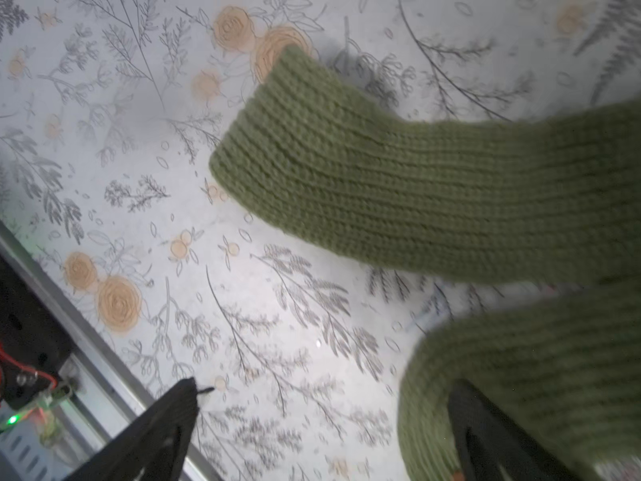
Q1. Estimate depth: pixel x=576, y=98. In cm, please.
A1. 14.6

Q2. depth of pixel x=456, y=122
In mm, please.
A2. 158

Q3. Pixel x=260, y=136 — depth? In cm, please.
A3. 15.3

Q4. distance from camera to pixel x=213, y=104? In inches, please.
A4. 7.3

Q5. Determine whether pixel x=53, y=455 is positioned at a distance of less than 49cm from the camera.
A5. yes

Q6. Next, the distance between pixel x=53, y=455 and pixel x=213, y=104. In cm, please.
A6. 29.0

